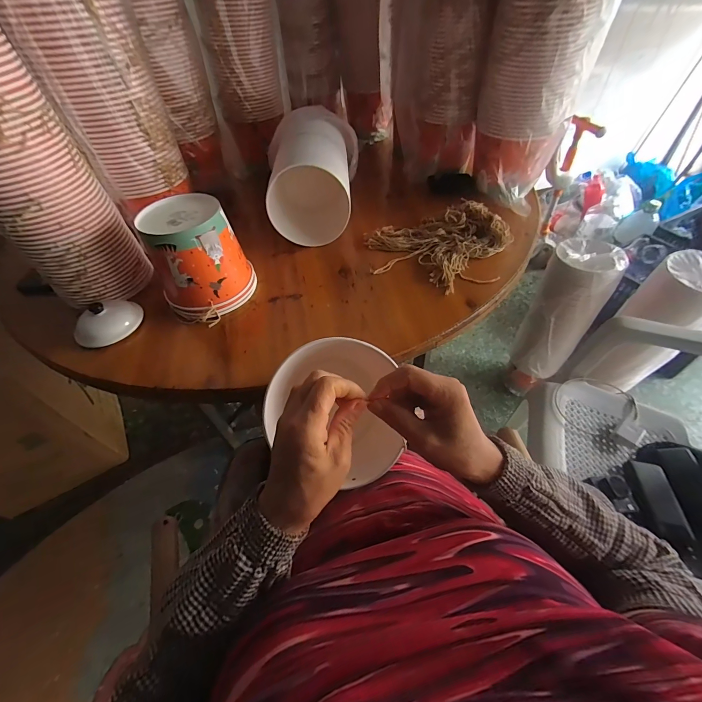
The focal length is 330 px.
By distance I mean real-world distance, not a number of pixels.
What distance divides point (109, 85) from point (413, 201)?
1.920 feet

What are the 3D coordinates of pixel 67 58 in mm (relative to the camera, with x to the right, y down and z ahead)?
(-399, -411, 461)

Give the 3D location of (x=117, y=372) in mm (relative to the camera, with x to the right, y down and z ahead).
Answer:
(-365, 34, 513)

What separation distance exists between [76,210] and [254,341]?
0.346 metres

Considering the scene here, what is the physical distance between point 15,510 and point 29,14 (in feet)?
4.356

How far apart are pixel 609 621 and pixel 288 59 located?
3.845 ft

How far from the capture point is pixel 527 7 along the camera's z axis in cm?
52.9

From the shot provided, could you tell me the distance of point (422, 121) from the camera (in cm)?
77.5

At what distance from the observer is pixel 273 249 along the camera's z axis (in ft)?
2.317

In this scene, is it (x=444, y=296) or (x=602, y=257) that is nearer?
(x=444, y=296)

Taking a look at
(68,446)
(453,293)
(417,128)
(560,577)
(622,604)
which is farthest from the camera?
(68,446)

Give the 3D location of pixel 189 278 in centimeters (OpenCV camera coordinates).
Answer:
(-26.0, -11.7, 53.0)

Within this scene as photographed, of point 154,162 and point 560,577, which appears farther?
point 154,162

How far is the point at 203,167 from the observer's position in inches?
32.33

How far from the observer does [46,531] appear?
3.608ft

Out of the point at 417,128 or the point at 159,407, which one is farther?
the point at 159,407

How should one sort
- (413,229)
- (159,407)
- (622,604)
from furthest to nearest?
(159,407), (413,229), (622,604)

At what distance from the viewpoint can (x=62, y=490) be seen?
3.670ft

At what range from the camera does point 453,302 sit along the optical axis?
0.569 metres

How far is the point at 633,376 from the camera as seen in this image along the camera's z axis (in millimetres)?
1090

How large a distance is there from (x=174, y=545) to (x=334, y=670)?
352 mm

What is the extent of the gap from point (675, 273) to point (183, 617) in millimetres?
1187

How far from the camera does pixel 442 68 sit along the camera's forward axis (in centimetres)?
67.7
